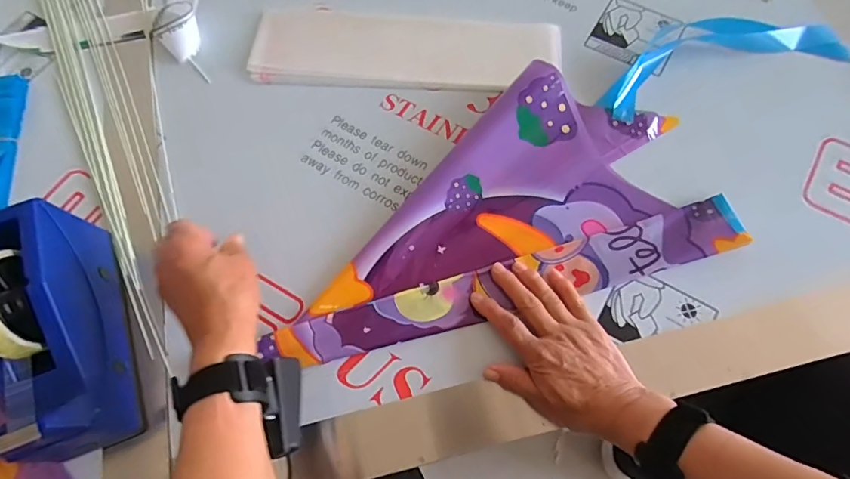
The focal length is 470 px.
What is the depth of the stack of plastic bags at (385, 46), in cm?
55.9
